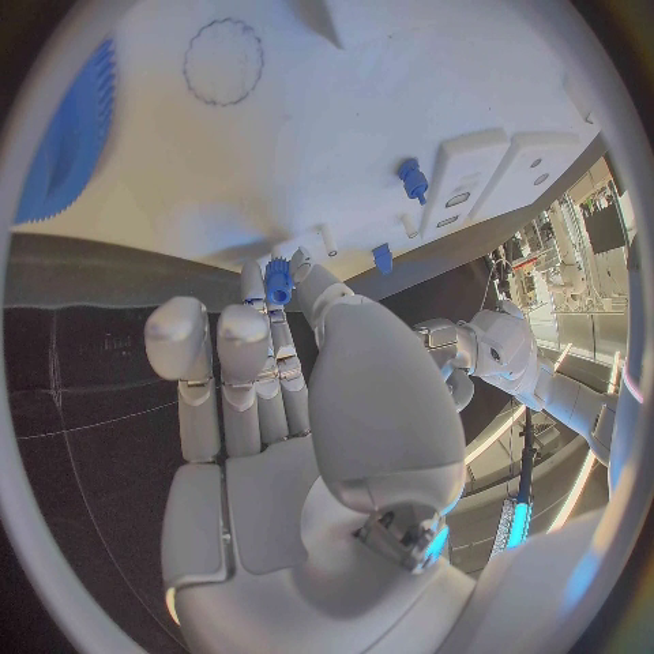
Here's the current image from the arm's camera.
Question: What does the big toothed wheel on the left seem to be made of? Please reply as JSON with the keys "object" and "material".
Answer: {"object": "big toothed wheel", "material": "plastic"}

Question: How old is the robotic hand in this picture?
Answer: The photo doesn't show how old the robotic hand is, so I can't tell.

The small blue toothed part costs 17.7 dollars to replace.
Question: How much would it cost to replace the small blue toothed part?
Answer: Replacing it would cost 17.7 dollars.

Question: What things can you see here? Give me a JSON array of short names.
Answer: ["robotic hand", "second robotic arm", "white board", "large blue gear", "small blue toothed part", "white pegs", "white plates with openings"]

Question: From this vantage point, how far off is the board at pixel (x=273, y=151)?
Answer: That's 65 mm.

